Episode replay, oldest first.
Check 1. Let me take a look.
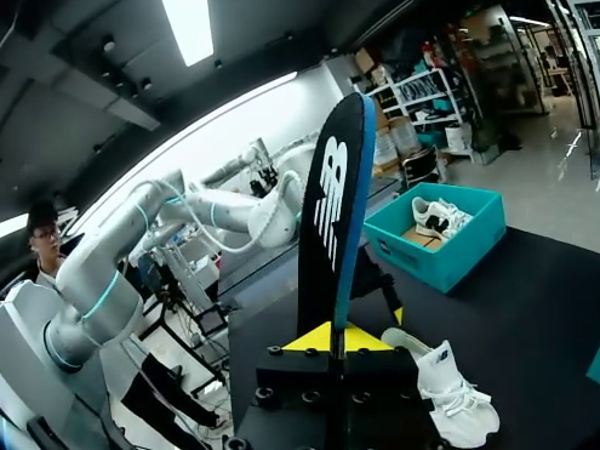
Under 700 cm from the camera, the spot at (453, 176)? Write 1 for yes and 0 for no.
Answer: 1
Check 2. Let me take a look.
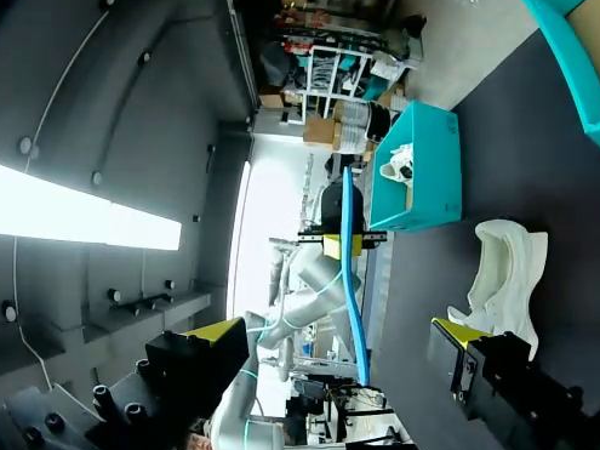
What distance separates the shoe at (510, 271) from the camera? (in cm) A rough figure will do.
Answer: Roughly 25 cm.
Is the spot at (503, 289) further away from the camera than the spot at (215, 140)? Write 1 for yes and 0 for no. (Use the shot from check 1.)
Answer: 0
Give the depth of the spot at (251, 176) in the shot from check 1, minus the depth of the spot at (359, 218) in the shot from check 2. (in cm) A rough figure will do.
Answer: 383 cm.
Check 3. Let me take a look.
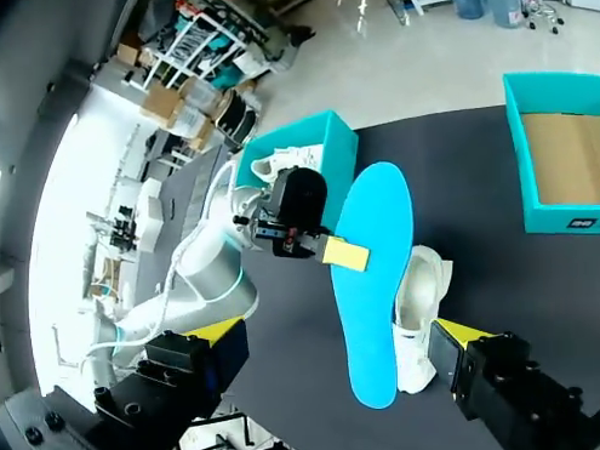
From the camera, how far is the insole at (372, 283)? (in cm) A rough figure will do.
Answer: Roughly 22 cm.
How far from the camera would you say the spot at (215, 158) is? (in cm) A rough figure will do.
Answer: Roughly 139 cm.
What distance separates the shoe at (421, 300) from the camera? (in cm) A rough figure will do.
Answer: Roughly 43 cm.
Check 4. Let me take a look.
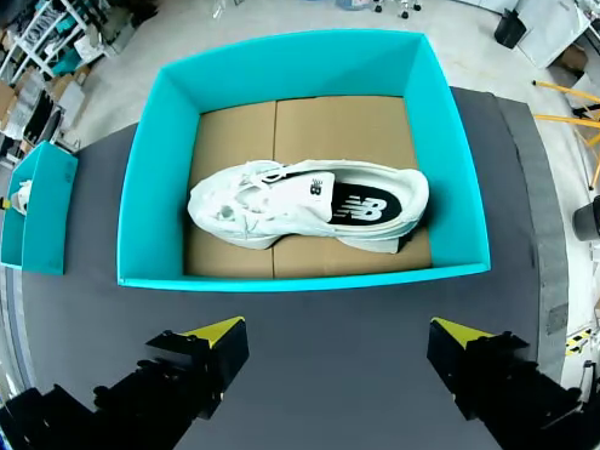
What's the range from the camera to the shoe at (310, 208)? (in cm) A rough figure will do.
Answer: Roughly 24 cm.
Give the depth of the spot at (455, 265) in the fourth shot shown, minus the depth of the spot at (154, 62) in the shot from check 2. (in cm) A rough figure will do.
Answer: -215 cm.
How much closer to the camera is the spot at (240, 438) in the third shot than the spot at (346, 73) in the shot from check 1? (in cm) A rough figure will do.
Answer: 272 cm.
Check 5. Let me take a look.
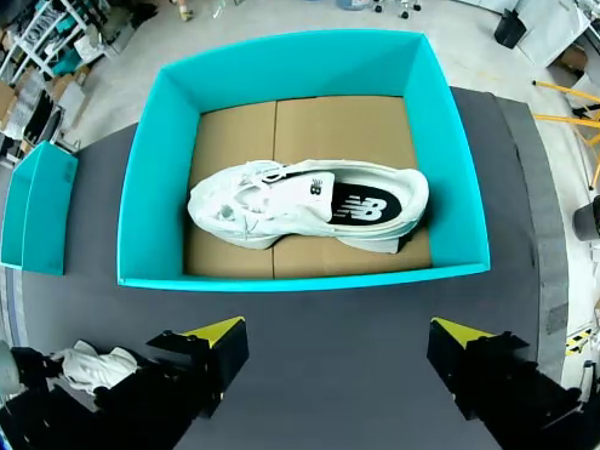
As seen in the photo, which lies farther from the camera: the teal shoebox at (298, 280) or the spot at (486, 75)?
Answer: The spot at (486, 75).
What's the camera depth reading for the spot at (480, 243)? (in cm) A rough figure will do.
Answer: Roughly 18 cm.
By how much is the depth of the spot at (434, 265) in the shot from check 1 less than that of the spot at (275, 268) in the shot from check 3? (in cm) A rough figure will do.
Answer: 25 cm.
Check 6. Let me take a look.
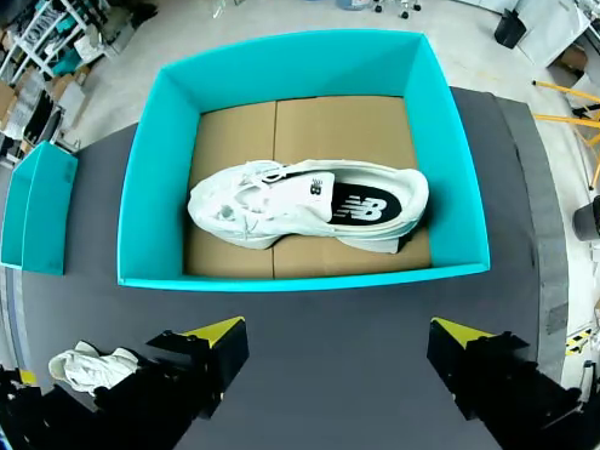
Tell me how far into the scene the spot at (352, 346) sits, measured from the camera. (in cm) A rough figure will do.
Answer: Roughly 30 cm.
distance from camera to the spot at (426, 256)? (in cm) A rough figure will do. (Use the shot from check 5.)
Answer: Roughly 30 cm.
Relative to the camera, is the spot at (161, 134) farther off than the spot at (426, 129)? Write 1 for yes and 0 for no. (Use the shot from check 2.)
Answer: 1
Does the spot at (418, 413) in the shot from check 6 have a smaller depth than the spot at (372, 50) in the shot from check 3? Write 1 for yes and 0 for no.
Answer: 1
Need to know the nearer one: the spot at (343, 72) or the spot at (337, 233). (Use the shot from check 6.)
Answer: The spot at (337, 233).
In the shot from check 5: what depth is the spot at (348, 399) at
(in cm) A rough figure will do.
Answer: Roughly 29 cm.
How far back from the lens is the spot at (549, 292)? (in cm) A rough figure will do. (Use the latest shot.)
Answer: Roughly 26 cm.
